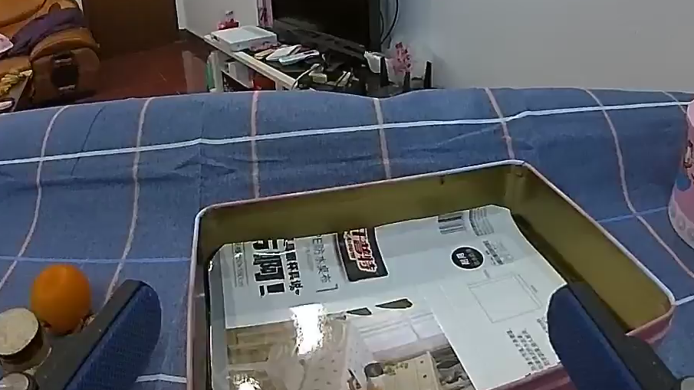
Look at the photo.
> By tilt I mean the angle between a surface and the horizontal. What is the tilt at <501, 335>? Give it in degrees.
2
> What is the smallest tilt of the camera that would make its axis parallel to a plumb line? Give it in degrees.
57
